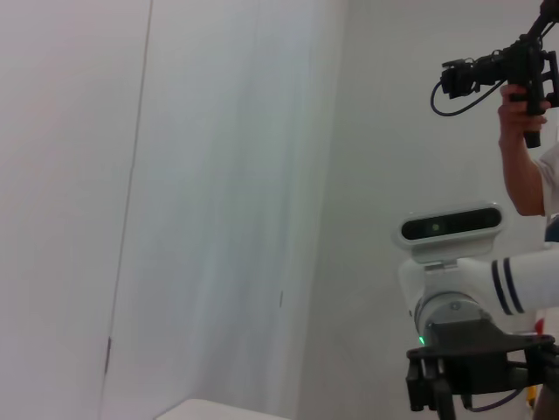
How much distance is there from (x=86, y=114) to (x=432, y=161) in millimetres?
1327

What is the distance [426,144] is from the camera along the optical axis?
171.2 cm

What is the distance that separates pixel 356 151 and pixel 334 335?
0.61m

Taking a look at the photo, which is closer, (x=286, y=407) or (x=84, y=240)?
(x=84, y=240)

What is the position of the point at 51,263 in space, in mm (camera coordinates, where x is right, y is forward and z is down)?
(-233, 561, 53)

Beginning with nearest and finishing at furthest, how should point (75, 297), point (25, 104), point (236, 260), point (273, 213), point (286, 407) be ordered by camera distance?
point (25, 104), point (75, 297), point (236, 260), point (273, 213), point (286, 407)

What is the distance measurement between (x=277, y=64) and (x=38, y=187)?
0.75 meters

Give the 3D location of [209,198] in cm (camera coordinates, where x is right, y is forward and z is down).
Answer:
(-11.2, 91.2, -2.5)

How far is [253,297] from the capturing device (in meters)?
1.20

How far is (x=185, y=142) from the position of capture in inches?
31.93

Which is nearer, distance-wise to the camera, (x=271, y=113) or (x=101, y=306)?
(x=101, y=306)

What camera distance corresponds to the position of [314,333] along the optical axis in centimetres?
176.2

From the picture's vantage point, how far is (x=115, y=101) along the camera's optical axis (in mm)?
635

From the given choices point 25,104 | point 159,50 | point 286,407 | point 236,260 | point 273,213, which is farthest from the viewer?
point 286,407

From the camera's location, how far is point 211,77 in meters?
0.87

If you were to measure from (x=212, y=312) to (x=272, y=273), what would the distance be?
1.155ft

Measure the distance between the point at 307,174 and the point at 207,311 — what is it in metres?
0.68

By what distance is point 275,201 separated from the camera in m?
1.28

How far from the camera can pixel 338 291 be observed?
1.75 meters

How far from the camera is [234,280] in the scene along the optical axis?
107.1 cm

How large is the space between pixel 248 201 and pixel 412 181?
0.80 metres

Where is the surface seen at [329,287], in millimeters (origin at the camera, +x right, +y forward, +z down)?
(184, 1759, 247)

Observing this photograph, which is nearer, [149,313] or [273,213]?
[149,313]
